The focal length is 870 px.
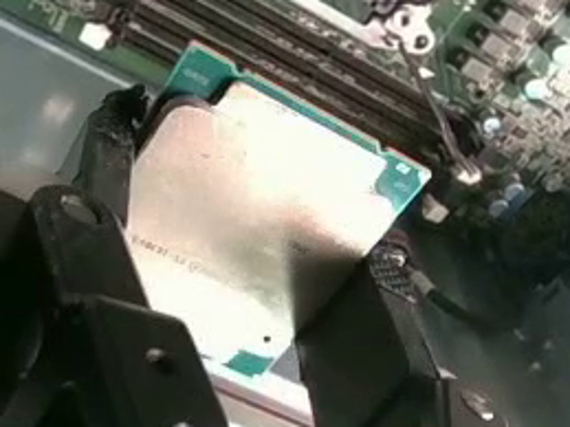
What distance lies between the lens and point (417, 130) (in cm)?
34.8

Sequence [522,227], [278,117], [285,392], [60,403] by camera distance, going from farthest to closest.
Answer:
1. [522,227]
2. [285,392]
3. [278,117]
4. [60,403]

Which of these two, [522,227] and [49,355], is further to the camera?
[522,227]

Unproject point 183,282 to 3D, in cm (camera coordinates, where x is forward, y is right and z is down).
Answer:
(16.0, -1.9, 1.3)

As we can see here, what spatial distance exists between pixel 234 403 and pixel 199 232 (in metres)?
0.073

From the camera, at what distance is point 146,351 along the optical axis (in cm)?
8.7

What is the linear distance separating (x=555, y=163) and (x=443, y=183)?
1.90 inches

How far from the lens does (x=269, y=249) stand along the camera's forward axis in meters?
0.161

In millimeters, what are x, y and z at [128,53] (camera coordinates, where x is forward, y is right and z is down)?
(321, -58, -59)

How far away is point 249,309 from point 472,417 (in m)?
0.056

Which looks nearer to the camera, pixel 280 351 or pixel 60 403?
pixel 60 403

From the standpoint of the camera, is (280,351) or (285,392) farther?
(285,392)

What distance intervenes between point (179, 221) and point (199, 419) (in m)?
0.077

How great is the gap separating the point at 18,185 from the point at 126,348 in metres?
0.045

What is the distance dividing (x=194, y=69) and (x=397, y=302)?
0.053m

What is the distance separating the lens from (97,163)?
139 millimetres

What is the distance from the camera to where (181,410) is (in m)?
0.081

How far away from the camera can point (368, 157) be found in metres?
0.159

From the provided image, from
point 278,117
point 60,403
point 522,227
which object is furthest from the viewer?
point 522,227

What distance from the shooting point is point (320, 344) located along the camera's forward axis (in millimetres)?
163

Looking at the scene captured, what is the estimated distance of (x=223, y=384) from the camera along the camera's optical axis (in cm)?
21.2

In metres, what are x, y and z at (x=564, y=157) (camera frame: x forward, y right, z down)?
(0.362, 0.109, -0.021)

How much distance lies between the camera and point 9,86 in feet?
0.904
